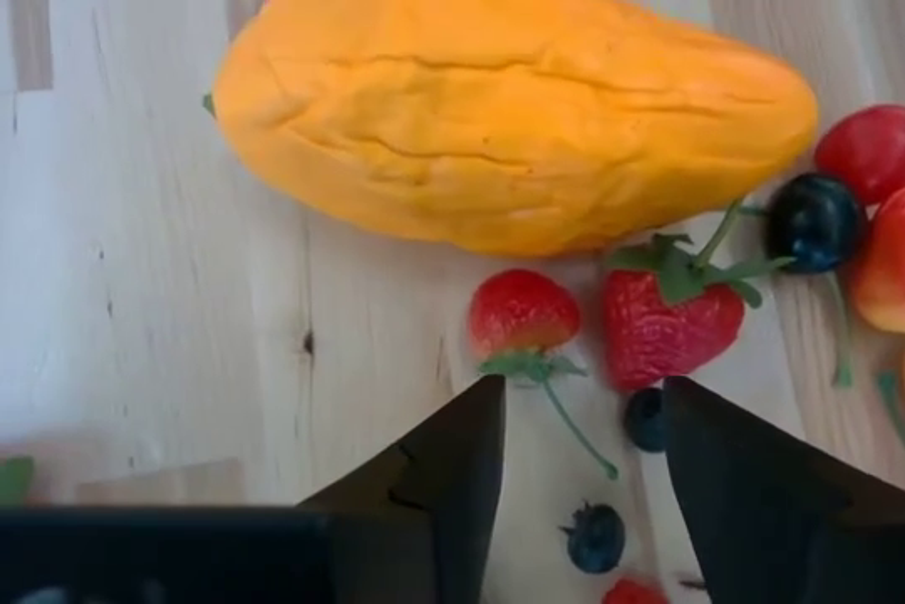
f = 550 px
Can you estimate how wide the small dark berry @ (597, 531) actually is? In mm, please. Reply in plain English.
13 mm, roughly.
